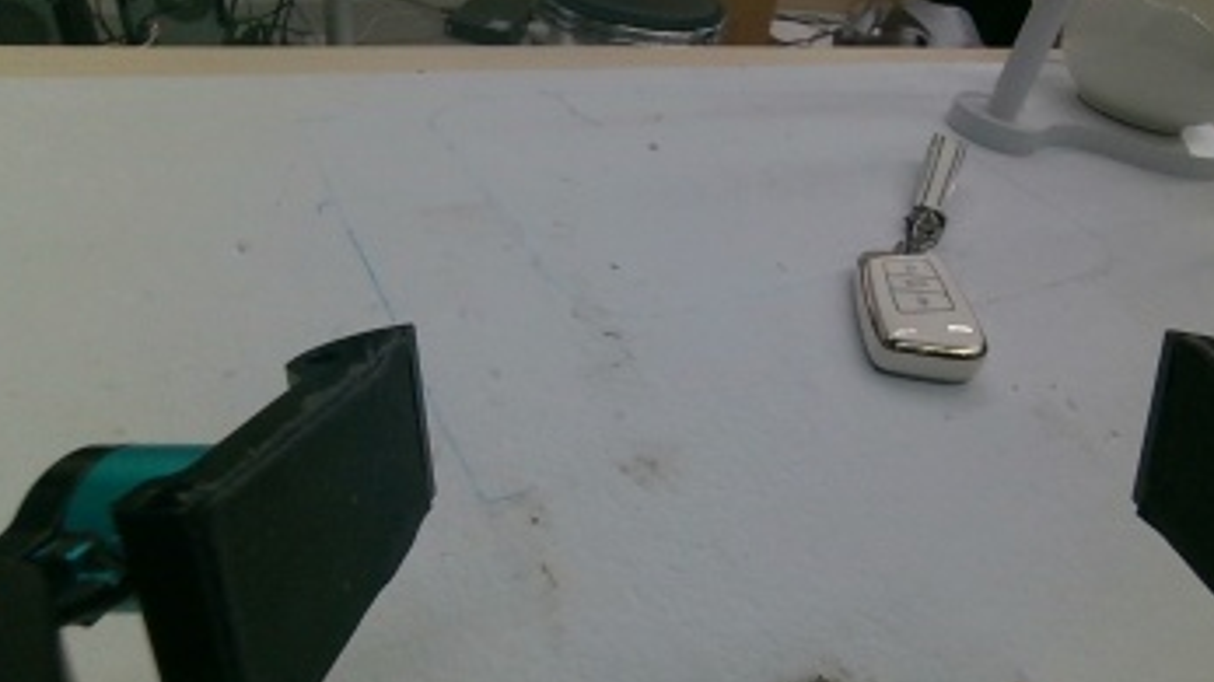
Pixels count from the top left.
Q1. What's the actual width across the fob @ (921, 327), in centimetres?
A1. roughly 4.1 centimetres

